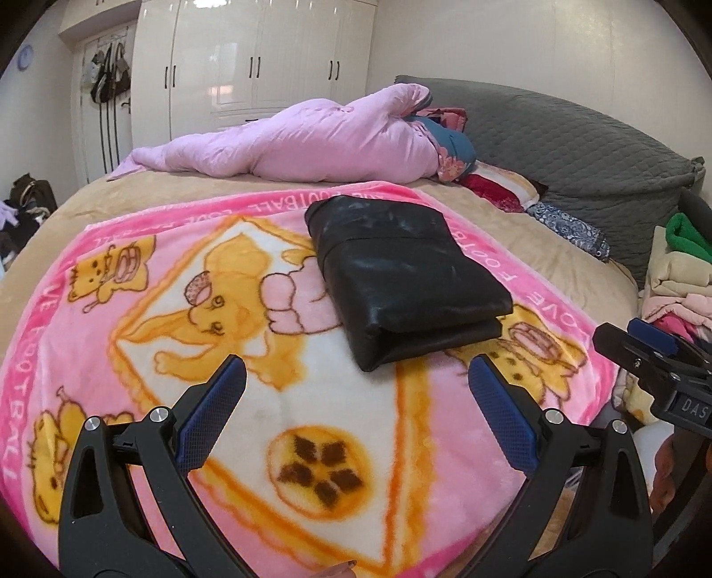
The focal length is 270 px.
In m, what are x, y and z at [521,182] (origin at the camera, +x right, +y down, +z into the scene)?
(0.751, -0.459, 1.015)

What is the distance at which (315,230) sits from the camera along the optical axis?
1.436ft

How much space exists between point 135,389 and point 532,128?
5.407ft

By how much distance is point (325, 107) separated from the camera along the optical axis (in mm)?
821

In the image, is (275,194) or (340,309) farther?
(275,194)

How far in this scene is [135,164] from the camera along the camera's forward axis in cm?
106.6

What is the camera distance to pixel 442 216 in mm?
451

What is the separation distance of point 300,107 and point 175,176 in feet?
2.010

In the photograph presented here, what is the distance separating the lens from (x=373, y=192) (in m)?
0.793

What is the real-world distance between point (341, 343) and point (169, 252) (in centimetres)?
37.7

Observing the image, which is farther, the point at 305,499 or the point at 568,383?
the point at 568,383

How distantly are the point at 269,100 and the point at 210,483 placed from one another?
2.781m

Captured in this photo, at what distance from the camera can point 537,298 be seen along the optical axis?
0.433 metres

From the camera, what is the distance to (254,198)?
64.3 cm

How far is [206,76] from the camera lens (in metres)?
1.636

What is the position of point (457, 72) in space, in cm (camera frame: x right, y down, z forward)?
(73.7, -153.4, 144.8)

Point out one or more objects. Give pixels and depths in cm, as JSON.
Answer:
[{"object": "black leather-like garment", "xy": [401, 276], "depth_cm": 31.2}, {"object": "pink cartoon blanket", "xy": [267, 400], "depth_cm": 24.7}]

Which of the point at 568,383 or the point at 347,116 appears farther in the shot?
the point at 347,116
